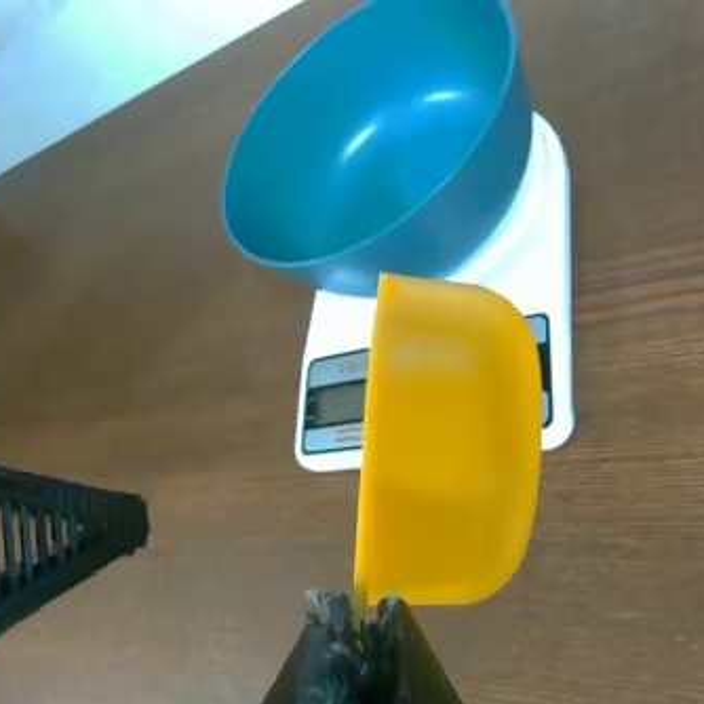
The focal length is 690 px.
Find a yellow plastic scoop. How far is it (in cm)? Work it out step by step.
Location: (450, 475)
Opposite edges: (442, 602), (462, 285)
Span in pixels = √((462 − 442)² + (602 − 285)²) = 318 px
Real span ≈ 5.1 cm
Depth = focal length × real span / span in pixels = 690 × 5.1 / 318 = 11.1 cm
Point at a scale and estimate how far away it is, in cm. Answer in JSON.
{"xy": [519, 262], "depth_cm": 33.7}
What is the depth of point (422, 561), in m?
0.102
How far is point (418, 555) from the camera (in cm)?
10.2
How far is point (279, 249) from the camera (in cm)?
36.5
